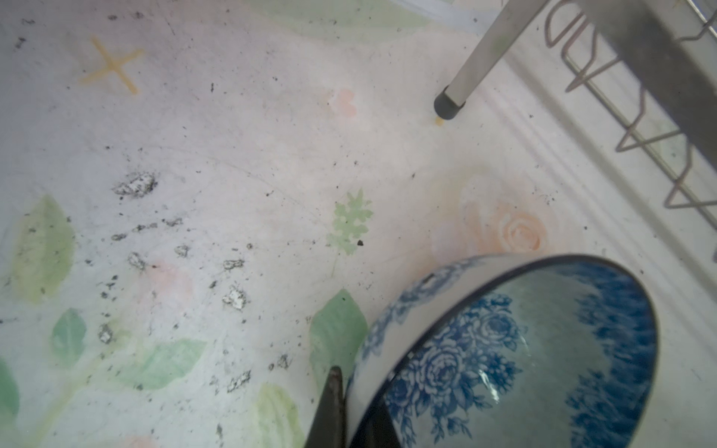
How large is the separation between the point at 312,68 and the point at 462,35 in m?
0.106

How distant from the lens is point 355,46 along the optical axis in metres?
0.153

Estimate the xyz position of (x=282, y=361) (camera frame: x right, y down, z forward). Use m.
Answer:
(-0.034, 0.058, 0.125)

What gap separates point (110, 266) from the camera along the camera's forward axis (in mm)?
116

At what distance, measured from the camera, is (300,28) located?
147mm

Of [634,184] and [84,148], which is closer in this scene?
[84,148]

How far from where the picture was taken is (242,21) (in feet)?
0.464

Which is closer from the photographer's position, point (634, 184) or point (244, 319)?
point (244, 319)

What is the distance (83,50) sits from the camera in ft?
0.409

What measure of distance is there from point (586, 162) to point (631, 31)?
0.120 meters

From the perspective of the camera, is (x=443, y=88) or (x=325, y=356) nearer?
(x=325, y=356)

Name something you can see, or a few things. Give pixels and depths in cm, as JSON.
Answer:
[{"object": "blue floral bowl", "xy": [524, 349], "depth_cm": 11.7}]

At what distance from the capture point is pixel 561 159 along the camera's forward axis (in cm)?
17.2

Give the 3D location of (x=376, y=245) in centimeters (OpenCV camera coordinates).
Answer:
(1.4, 0.4, 14.1)

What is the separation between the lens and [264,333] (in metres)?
0.125

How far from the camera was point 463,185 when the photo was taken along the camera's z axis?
15.5cm

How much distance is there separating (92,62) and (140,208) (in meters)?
0.074

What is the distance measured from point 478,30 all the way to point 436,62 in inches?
1.69
